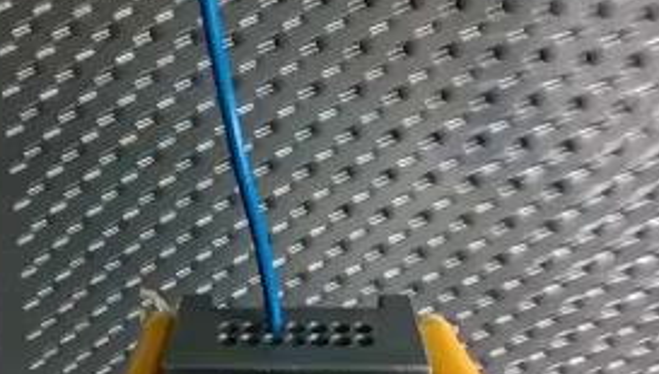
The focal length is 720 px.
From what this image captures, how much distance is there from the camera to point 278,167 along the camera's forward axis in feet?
1.20

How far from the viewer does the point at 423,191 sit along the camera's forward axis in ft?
1.18

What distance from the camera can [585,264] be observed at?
36.8 cm

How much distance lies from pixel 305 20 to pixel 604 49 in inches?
5.22

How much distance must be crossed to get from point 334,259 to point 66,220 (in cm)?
14.5

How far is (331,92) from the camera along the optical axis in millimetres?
348

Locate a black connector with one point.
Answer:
(298, 353)

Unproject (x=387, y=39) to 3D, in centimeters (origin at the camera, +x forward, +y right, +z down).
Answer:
(33.7, 2.6, -6.7)

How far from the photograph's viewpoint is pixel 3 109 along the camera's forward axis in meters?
0.36

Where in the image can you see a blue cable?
(232, 129)

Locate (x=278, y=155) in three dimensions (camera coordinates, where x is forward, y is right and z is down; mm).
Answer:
(360, -25, -16)

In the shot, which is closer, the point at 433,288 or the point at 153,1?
the point at 153,1

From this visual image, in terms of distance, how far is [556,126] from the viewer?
1.139ft

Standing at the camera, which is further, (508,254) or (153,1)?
(508,254)

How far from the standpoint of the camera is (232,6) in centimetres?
33.7

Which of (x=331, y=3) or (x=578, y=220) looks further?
(x=578, y=220)

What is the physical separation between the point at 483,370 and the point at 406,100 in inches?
6.07

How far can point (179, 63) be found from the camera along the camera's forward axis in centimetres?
34.9

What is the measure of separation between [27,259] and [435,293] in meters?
0.22
